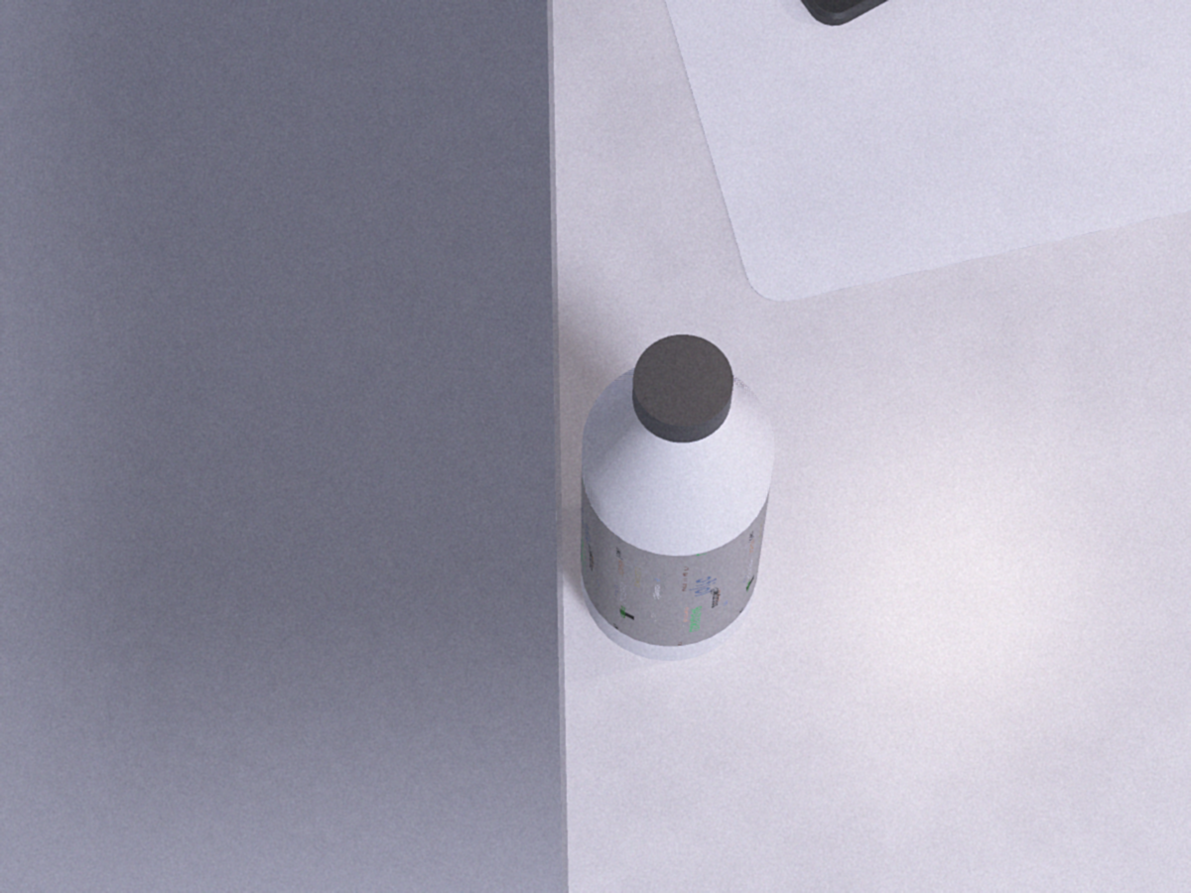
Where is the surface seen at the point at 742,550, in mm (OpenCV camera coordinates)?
(47, 33, 1094)

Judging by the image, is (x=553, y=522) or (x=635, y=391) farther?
(x=553, y=522)

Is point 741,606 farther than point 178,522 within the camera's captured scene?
No

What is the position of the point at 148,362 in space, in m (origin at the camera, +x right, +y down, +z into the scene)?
(-0.272, -0.051, 2.091)

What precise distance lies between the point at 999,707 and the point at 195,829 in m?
0.905

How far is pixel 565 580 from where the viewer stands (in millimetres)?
1178

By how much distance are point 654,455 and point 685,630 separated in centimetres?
11.6

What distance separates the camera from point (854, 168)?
48.78 inches

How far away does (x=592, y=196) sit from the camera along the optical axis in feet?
4.050

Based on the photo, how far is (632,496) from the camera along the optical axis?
105.3 centimetres

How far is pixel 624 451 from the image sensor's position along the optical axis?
1.048m

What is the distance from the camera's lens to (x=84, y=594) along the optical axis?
2.033 meters

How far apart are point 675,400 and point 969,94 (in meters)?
0.281

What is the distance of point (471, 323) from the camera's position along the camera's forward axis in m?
2.102

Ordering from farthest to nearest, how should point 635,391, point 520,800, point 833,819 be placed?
point 520,800 > point 833,819 > point 635,391

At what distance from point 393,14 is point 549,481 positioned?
33.6 centimetres

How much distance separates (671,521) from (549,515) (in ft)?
3.283

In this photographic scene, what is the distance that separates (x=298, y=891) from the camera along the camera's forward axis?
6.444ft

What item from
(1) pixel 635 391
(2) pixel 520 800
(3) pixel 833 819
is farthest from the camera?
(2) pixel 520 800

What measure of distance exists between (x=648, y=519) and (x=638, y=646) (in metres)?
0.112

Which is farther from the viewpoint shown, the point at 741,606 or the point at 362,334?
the point at 362,334

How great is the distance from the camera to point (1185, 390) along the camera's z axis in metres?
1.207

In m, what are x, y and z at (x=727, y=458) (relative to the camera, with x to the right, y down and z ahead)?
(0.040, 0.004, 1.046)
